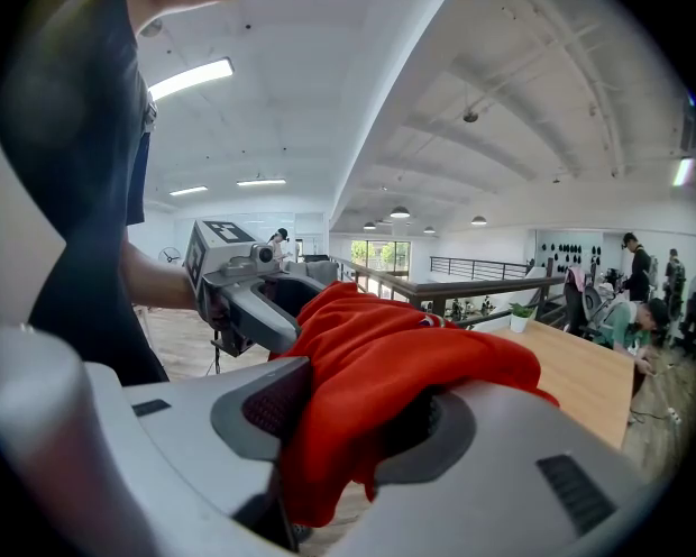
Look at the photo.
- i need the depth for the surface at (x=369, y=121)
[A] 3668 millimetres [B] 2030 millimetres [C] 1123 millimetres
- C
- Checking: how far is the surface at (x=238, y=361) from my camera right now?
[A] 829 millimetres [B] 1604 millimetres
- B
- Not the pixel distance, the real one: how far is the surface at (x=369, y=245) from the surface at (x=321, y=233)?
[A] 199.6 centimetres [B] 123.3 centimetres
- A
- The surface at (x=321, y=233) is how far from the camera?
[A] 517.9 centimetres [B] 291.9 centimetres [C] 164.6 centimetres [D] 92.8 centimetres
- A
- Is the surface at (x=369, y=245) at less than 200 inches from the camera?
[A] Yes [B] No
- B
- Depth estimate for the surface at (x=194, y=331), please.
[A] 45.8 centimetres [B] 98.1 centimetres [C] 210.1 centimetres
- C
